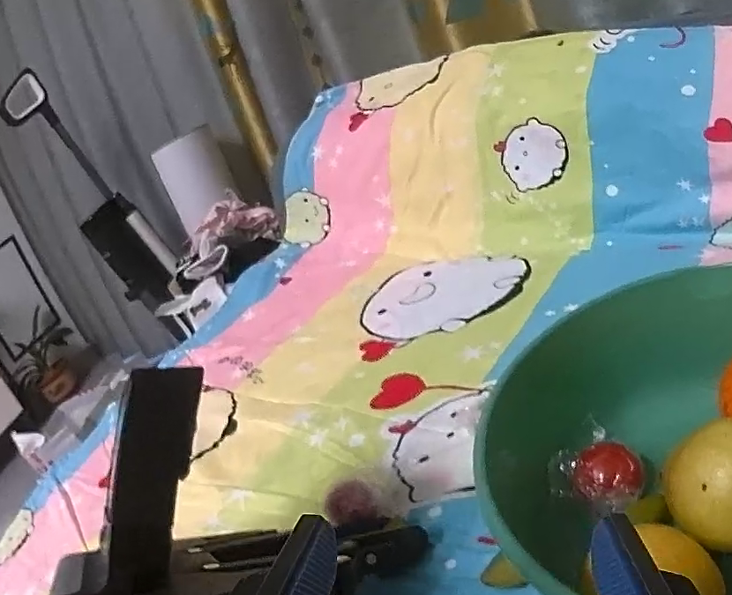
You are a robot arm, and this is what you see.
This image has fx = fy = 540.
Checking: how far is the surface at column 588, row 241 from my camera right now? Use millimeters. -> approx. 494 mm
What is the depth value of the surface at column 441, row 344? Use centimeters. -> approx. 42.4 cm
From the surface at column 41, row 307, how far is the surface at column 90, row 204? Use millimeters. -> approx. 800 mm
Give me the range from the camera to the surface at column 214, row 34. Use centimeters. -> approx. 116.8 cm
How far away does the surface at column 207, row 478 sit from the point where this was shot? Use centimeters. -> approx. 39.4 cm
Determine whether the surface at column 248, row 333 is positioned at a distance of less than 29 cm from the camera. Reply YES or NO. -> NO
